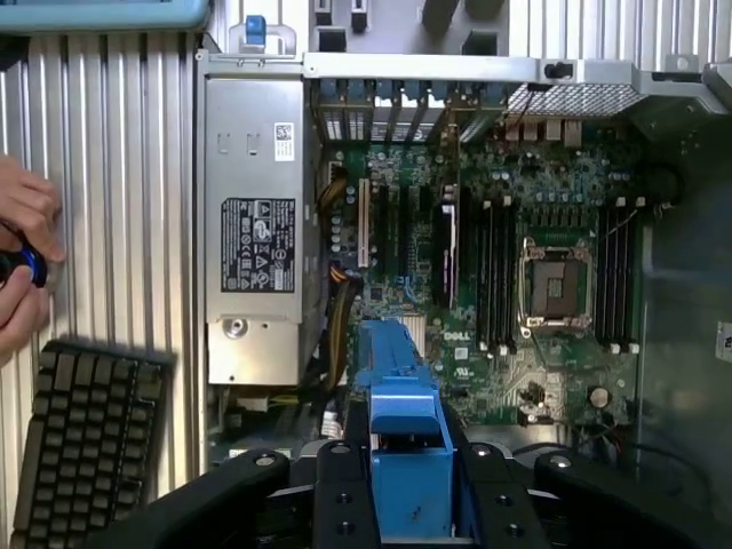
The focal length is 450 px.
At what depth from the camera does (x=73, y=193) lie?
18.56 inches

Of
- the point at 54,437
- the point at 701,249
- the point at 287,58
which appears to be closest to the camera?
the point at 287,58

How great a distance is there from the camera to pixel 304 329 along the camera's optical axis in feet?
1.09

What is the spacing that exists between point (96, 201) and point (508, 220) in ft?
1.41

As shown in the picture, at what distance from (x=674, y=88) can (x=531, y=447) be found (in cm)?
34.7

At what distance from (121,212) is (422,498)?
0.47 m

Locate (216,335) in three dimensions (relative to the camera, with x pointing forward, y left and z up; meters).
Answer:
(0.311, 0.103, -0.039)

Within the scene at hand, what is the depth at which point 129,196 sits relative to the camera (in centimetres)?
47.3

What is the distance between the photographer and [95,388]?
1.466ft

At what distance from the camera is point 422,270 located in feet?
1.51

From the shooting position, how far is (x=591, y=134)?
450mm

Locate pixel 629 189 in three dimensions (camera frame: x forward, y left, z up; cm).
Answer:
(45.6, -27.0, 9.2)

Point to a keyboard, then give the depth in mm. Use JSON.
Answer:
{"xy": [86, 446], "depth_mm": 448}

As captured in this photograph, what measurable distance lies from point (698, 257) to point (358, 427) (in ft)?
1.30

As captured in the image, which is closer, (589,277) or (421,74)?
(421,74)

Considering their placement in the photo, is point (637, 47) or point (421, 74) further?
point (637, 47)

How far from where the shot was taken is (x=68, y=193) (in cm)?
47.5

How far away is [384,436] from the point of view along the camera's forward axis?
120 millimetres
